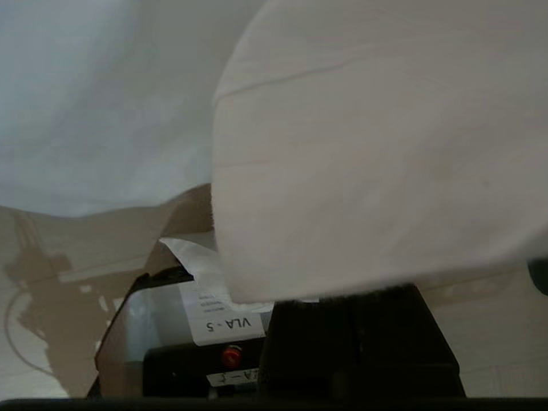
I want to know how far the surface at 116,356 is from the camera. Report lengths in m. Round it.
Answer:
0.59 m
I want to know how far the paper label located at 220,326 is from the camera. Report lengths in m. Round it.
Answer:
0.55 m
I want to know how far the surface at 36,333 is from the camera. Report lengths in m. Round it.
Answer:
0.92 m
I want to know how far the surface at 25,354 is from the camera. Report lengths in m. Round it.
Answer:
0.94 m
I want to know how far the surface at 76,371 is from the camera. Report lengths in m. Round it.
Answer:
0.93 m
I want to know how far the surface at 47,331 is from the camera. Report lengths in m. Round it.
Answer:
0.91 m
